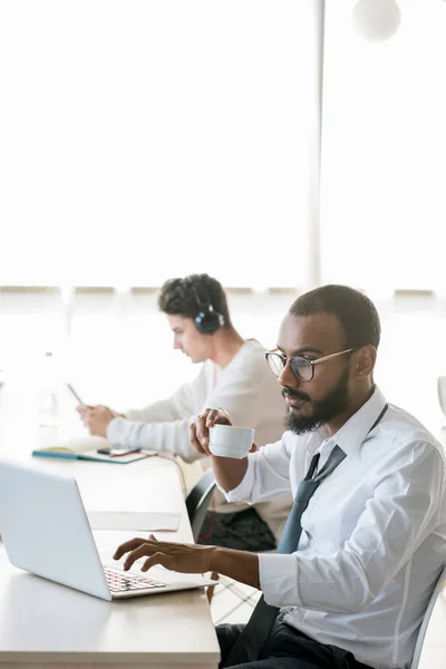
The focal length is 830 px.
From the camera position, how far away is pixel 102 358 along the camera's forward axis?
4.15 metres

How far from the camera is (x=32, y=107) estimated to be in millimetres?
4023

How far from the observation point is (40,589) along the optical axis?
140 centimetres

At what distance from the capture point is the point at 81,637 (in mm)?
1190

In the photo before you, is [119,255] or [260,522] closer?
[260,522]

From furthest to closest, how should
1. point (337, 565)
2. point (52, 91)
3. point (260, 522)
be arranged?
1. point (52, 91)
2. point (260, 522)
3. point (337, 565)

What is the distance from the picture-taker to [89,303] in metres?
4.15

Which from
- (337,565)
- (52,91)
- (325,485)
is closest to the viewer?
(337,565)

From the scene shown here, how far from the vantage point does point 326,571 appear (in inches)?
53.2

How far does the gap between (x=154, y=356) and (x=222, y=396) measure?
1.40 meters

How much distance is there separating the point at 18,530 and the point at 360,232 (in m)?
3.24

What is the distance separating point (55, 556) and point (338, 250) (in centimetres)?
324

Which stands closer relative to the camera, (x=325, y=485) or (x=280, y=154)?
(x=325, y=485)

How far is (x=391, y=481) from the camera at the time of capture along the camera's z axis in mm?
1425

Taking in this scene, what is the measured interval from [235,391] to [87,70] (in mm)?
2051

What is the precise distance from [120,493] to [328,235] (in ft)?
8.13

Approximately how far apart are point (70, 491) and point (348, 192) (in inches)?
131

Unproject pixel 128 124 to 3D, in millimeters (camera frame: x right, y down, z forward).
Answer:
(-463, -1032, 4082)

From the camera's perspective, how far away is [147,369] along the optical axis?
414 cm

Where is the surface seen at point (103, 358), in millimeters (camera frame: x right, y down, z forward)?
(-599, 120, 4152)

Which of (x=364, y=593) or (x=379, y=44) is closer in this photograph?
(x=364, y=593)

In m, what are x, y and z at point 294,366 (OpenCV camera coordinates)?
(0.14, 0.06, 1.65)

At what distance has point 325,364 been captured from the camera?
1622mm
